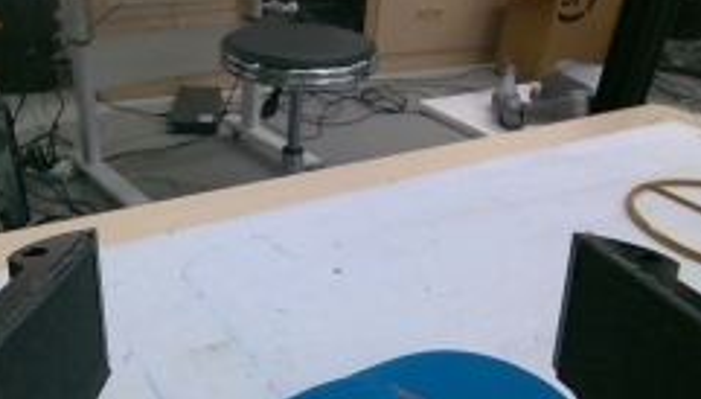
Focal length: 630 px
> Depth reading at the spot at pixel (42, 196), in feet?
5.7 ft
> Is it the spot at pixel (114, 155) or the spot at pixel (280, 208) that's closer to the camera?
The spot at pixel (280, 208)
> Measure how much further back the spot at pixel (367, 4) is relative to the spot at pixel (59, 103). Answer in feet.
1.7 ft
